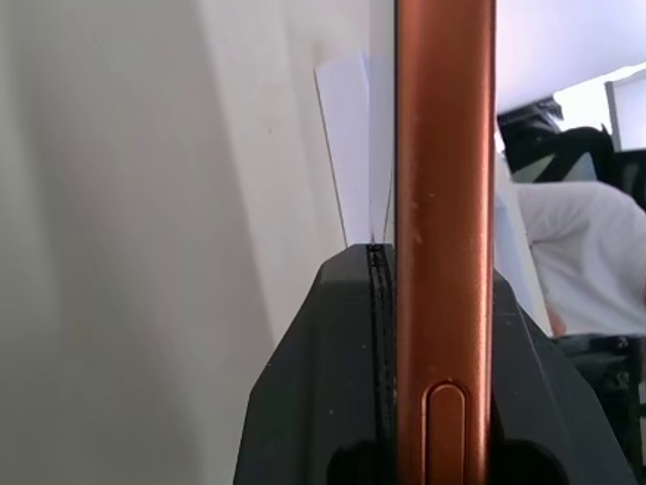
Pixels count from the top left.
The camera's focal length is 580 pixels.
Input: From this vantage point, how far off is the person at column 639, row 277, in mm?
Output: 982 millimetres
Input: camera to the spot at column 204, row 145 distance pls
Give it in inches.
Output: 6.1 inches
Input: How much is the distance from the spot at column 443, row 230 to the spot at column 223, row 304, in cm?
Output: 9.4 centimetres
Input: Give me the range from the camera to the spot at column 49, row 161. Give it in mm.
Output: 109 millimetres
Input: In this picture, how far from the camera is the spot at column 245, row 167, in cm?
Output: 17.1 centimetres
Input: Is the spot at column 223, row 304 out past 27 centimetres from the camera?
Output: no
